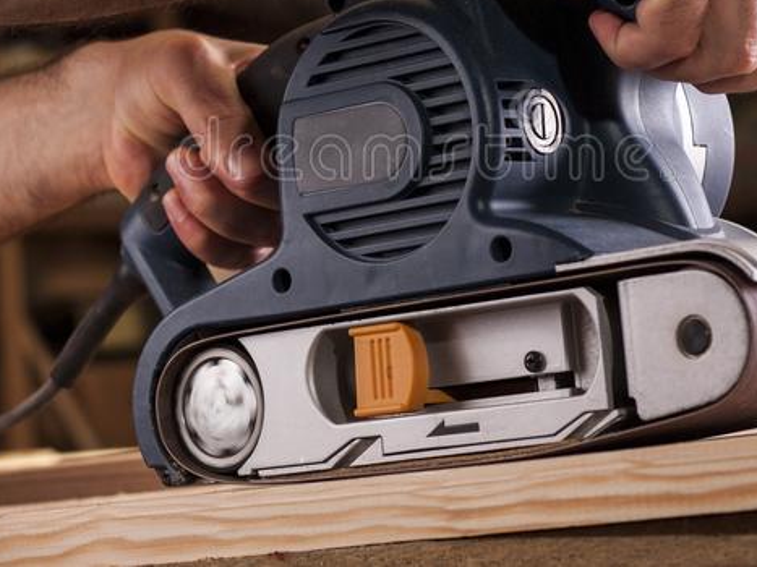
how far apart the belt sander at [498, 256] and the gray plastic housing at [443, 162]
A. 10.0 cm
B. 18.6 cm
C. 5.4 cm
C
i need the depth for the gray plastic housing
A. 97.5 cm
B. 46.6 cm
A
